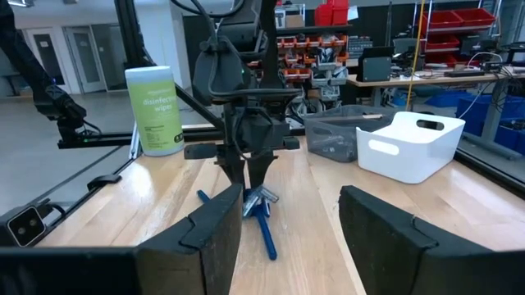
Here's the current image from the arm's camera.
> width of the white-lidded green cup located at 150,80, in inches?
4 in
